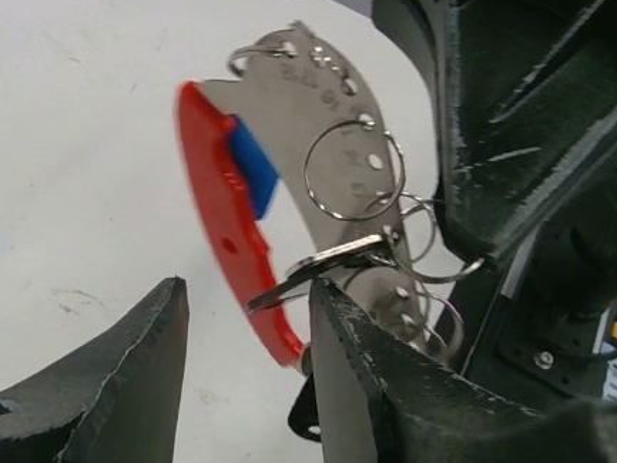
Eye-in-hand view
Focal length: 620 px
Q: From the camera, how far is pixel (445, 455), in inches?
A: 1.8
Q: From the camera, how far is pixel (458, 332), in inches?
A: 17.7
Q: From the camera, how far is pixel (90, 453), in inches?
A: 2.4
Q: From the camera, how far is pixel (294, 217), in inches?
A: 20.7
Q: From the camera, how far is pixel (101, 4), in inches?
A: 25.0
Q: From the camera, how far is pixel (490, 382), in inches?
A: 18.8
